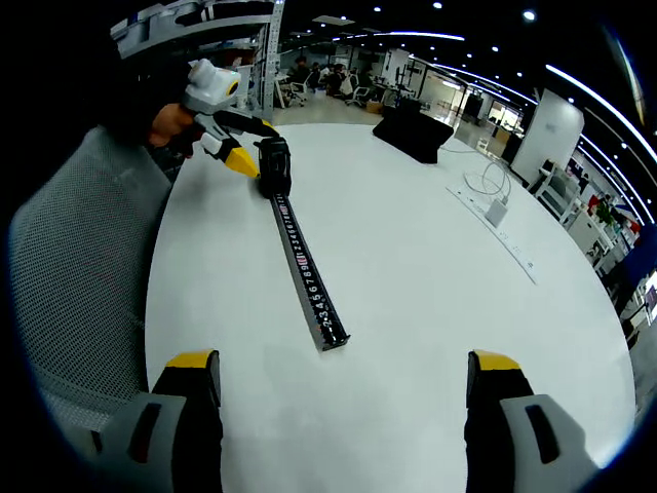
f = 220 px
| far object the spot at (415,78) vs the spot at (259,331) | the spot at (415,78) |
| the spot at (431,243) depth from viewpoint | 30.6cm |
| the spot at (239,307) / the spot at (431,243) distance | 27.1cm |
